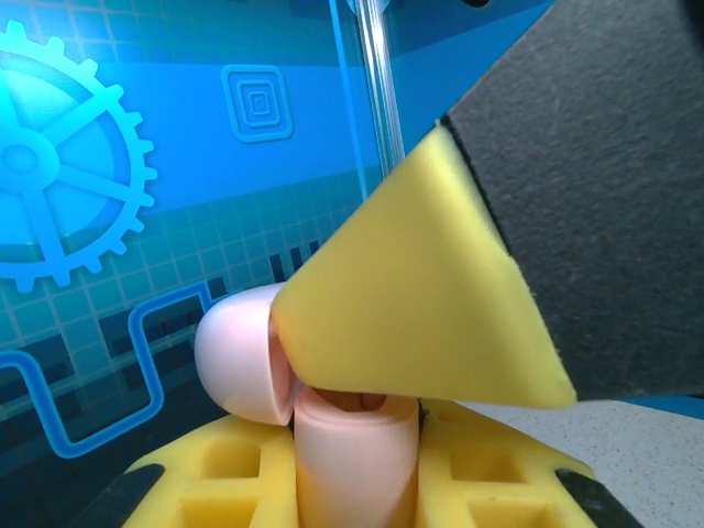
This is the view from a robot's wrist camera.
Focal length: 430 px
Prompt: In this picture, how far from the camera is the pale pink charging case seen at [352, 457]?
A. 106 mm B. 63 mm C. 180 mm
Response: B

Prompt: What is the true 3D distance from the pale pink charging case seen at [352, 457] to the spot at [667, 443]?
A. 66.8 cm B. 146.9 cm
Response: A

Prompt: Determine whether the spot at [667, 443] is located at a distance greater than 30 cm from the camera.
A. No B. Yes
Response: B

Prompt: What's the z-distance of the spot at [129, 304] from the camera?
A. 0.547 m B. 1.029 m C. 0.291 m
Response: A

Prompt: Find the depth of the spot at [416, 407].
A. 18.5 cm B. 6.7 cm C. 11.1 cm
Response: B

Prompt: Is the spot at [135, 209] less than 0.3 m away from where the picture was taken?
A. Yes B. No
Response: B

